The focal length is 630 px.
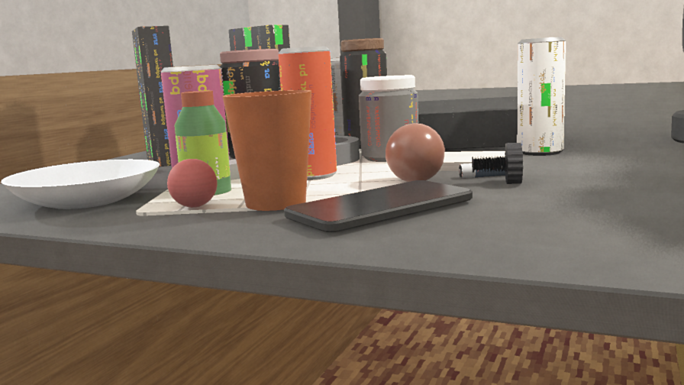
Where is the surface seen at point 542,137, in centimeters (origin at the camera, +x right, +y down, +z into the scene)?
(23.2, -6.4, 72.8)

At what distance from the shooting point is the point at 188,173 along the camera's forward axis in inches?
21.01

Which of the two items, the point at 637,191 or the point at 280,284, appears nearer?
the point at 280,284

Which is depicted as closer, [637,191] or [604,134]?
[637,191]

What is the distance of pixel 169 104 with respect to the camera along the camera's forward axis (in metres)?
0.692

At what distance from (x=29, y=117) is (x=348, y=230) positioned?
0.729m

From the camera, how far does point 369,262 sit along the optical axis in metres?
0.390

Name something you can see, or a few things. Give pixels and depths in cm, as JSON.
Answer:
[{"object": "box", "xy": [150, 88], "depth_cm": 79.5}, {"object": "bolt", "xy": [504, 163], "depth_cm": 58.7}, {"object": "jar", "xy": [385, 111], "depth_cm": 71.8}, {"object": "can", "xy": [541, 95], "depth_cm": 71.9}]

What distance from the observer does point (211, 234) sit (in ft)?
1.556

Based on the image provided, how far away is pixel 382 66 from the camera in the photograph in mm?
834

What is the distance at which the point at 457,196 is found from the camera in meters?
0.513

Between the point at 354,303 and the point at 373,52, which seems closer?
the point at 354,303

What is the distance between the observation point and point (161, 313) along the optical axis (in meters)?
1.283

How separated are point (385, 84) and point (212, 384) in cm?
99.4

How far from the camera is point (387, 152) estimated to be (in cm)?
59.7

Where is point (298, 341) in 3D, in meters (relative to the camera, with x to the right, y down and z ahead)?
(-0.126, 0.433, 1.838)

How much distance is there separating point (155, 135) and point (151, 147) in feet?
0.057

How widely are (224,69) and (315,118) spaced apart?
21.5 centimetres
